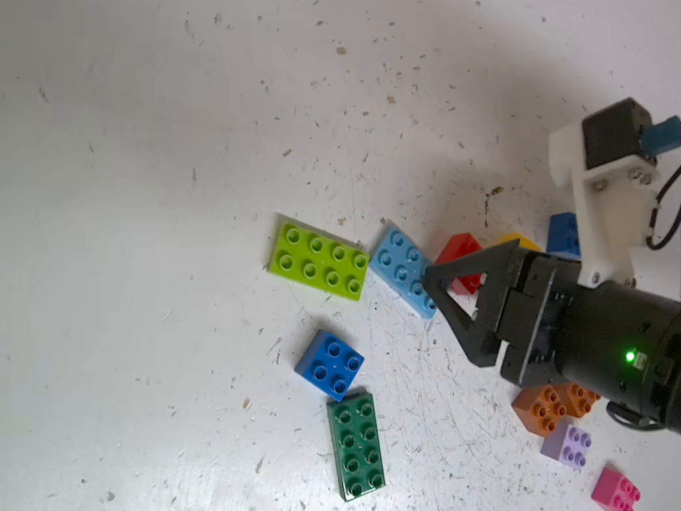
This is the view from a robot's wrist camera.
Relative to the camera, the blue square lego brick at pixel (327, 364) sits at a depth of 27.6 centimetres.
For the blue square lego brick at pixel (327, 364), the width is 3.6 centimetres.
